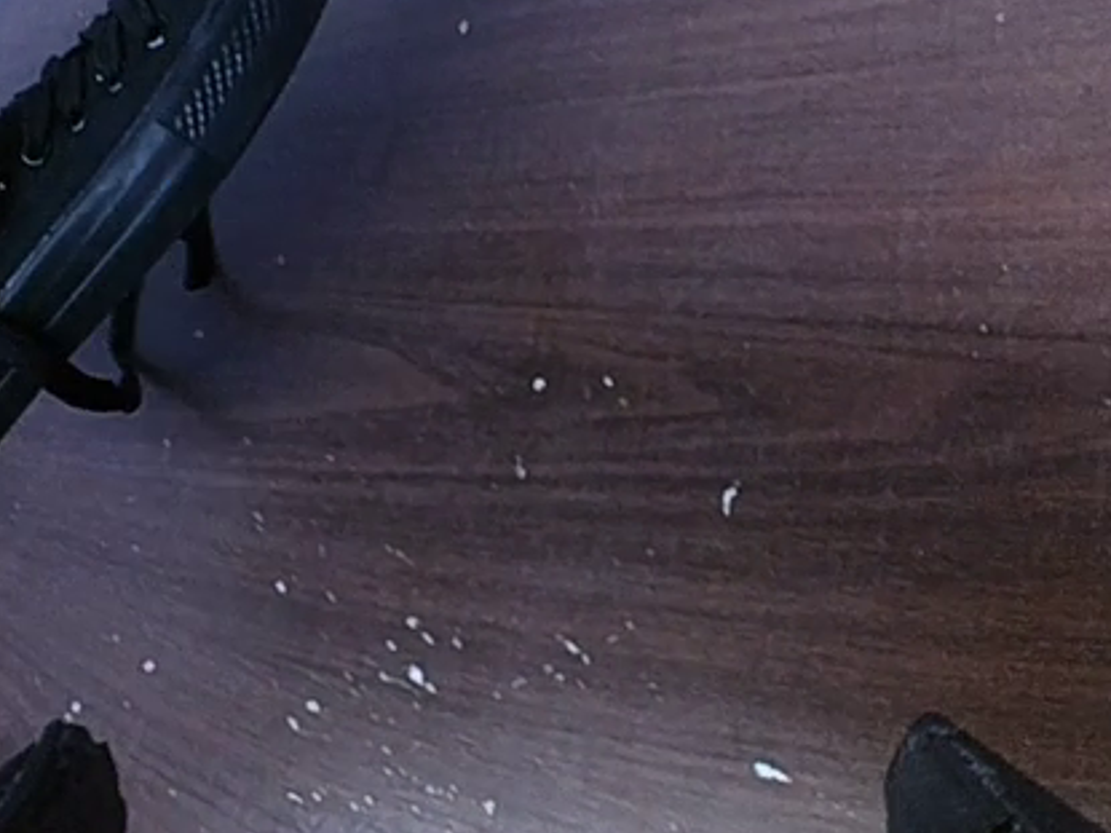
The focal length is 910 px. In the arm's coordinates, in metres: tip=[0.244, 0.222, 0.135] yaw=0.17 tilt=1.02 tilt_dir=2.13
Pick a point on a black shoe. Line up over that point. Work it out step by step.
Black shoe: pixel (22, 239)
Going straight down, the gripper lands at: (783, 751)
Gap right in the image ≈ -0.145 m
Gap up in the image ≈ 0.125 m
Image right, in the arm's axes = (cos(yaw), sin(yaw)) = (cos(0.17), sin(0.17)) = (0.986, 0.169)
Image up, in the arm's axes = (-sin(yaw), cos(yaw)) = (-0.169, 0.986)
Move = gap right × image right + gap up × image up = -0.145 × (0.986, 0.169) + 0.125 × (-0.169, 0.986) = (-0.164, 0.099) m
New position = tip + move = (0.244, 0.222) + (-0.164, 0.099) = (0.080, 0.321) m
Length of the move = √((-0.164)² + 0.099²) = 0.192 m
Lined up to begin with (within 0.02 m)? 0.192 ≥ 0.02, so no
